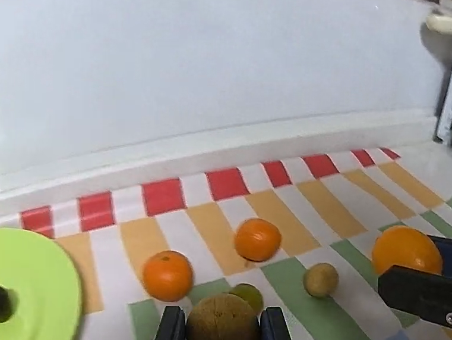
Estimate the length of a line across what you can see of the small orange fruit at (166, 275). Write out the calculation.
Physical size ≈ 4.0 cm
Edges: (141, 275), (192, 275)
Size in the image = 192 - 141 = 51 px
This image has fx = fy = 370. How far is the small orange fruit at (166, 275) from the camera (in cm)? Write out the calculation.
Distance from the camera = focal length × physical size / size in the image = 370 × 4.0 / 51 = 29.0 cm
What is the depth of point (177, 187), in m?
0.398
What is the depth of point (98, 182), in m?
0.365
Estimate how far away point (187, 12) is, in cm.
31.6
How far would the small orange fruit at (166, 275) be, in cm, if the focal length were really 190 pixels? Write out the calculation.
Distance from the camera = focal length × physical size / size in the image = 190 × 4.0 / 51 = 14.9 cm
